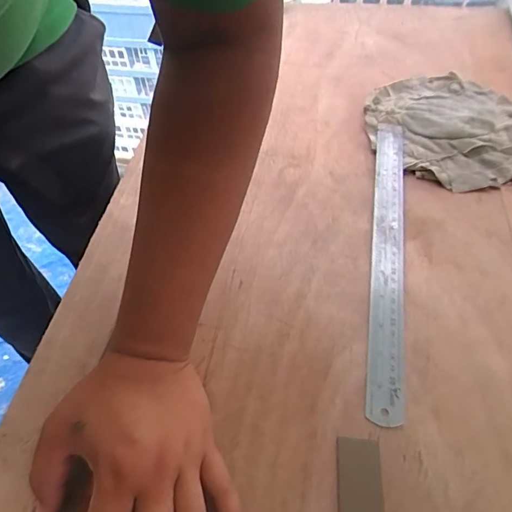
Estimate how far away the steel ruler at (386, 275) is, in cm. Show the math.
Opposite edges: (384, 123), (384, 427)
Actual size ≈ 28.2 cm
Apparent size = 427 - 123 = 304 px
Focal length ≈ 410 px
Depth = focal length · actual size / apparent size = 410 · 28.2 / 304 = 38.0 cm
